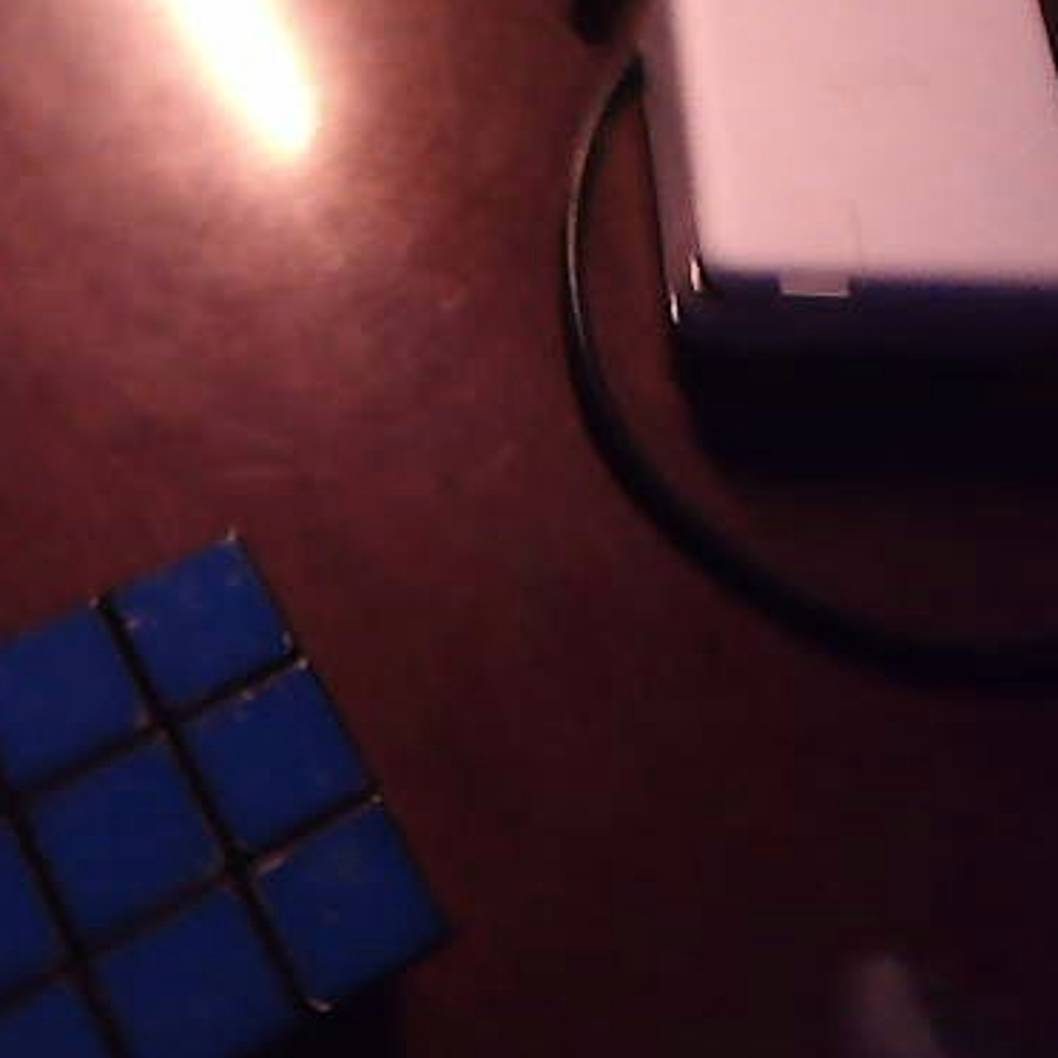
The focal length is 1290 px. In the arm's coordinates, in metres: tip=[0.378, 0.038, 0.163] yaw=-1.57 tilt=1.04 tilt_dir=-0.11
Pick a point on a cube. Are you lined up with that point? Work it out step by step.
Cube: at (120, 846)
Where the gripper would land, going straight down: (283, 1026)
Error right in the image ~ -0.020 m
Error up in the image ~ 0.018 m
Image right, in the arm's axes = (cos(yaw), sin(yaw)) = (cos(-1.57), sin(-1.57)) = (0.001, -1.000)
Image up, in the arm's axes = (-sin(yaw), cos(yaw)) = (1.000, 0.001)
Move = error right * image right + error up * image up = -0.020 * (0.001, -1.000) + 0.018 * (1.000, 0.001) = (0.018, 0.020) m
New position = tip + move = (0.378, 0.038) + (0.018, 0.020) = (0.396, 0.058) m
Length of the move = sqrt(0.018**2 + 0.020**2) = 0.027 m
Lined up (within 0.02 m)? 0.027 >= 0.02, so no
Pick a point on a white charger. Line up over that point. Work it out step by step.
White charger: at (871, 115)
Where the gripper would land, going straight down: (283, 1026)
Error right in the image ~ 0.100 m
Error up in the image ~ 0.165 m
Image right, in the arm's axes = (cos(yaw), sin(yaw)) = (cos(-1.57), sin(-1.57)) = (0.001, -1.000)
Image up, in the arm's axes = (-sin(yaw), cos(yaw)) = (1.000, 0.001)
Move = error right * image right + error up * image up = 0.100 * (0.001, -1.000) + 0.165 * (1.000, 0.001) = (0.165, -0.100) m
New position = tip + move = (0.378, 0.038) + (0.165, -0.100) = (0.543, -0.062) m
Length of the move = sqrt(0.165**2 + (-0.100)**2) = 0.193 m
Lined up before the move (within 0.02 m)? 0.193 >= 0.02, so no
